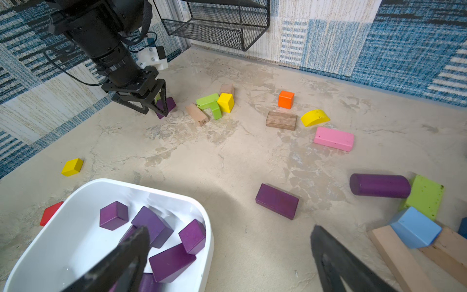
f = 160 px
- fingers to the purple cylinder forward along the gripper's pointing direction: 11.9 cm
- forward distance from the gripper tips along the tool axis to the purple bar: 12.6 cm
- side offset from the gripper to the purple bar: 6.8 cm to the right
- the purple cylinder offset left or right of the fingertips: 20.5 cm to the right
